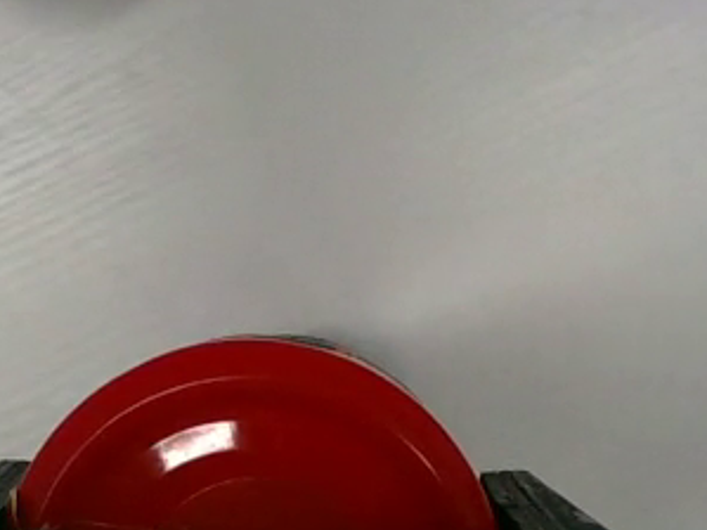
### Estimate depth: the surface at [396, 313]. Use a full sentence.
The surface at [396, 313] is at a depth of 25.7 cm.

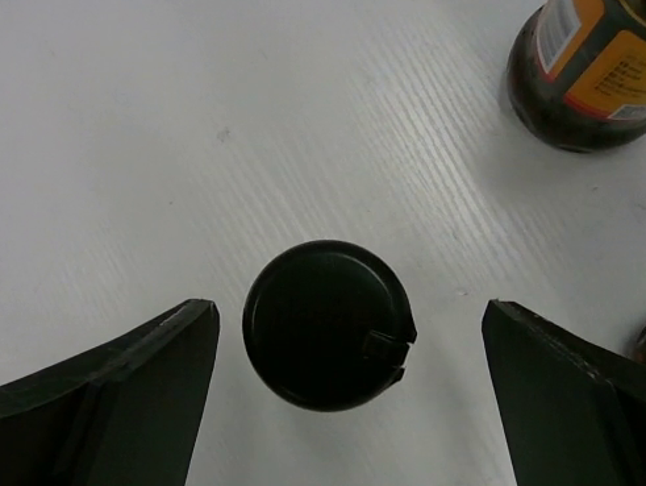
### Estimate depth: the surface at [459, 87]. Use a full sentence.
The surface at [459, 87] is at a depth of 22.2 cm.

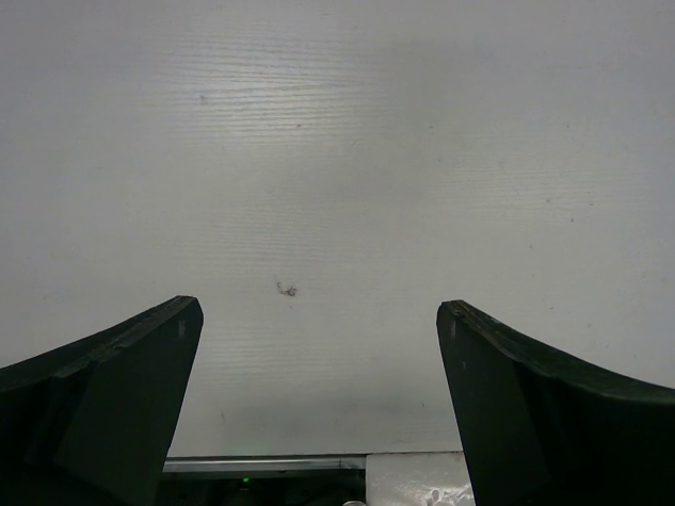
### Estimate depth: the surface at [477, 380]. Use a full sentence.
The surface at [477, 380] is at a depth of 11.3 cm.

